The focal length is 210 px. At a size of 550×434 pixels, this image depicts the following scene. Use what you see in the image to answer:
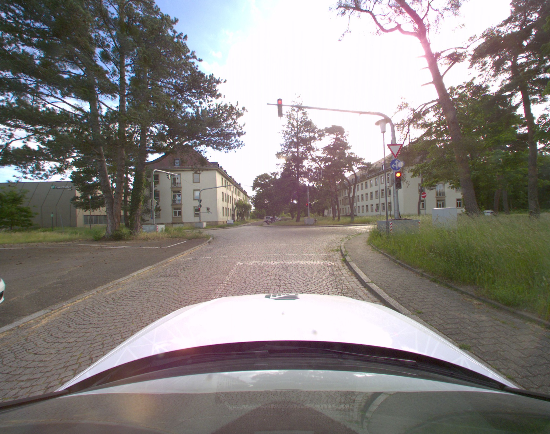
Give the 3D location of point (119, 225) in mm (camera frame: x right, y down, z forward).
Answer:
(-12072, 709, 15586)

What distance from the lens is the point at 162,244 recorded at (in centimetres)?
1272

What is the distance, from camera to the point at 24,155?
29.5 feet

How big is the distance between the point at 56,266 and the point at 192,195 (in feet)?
124

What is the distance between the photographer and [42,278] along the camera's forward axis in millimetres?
5658

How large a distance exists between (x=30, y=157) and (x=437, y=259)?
15453 mm

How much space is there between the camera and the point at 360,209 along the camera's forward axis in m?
66.6

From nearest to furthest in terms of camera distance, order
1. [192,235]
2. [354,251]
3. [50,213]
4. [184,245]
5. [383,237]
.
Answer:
[383,237] → [354,251] → [184,245] → [192,235] → [50,213]

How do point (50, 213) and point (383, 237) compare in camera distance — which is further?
point (50, 213)

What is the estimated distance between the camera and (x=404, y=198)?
146 feet

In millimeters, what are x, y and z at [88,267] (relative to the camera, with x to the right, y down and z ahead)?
(-6394, 1723, 6898)

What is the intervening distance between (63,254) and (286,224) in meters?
27.1

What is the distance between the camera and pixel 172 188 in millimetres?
42577

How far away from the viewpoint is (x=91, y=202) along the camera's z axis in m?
34.7

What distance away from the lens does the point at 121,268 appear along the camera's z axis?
681 cm

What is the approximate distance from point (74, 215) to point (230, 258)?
172 feet

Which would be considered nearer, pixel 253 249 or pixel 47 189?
pixel 253 249

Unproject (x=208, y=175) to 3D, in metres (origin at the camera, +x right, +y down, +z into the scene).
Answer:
(-14.62, -8.20, 42.86)

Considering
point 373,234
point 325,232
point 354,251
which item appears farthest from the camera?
point 325,232

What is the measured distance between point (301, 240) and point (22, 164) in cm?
1413

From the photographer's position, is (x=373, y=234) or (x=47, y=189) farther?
(x=47, y=189)

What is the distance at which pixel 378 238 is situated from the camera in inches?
363

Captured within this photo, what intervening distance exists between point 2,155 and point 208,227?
25256 mm
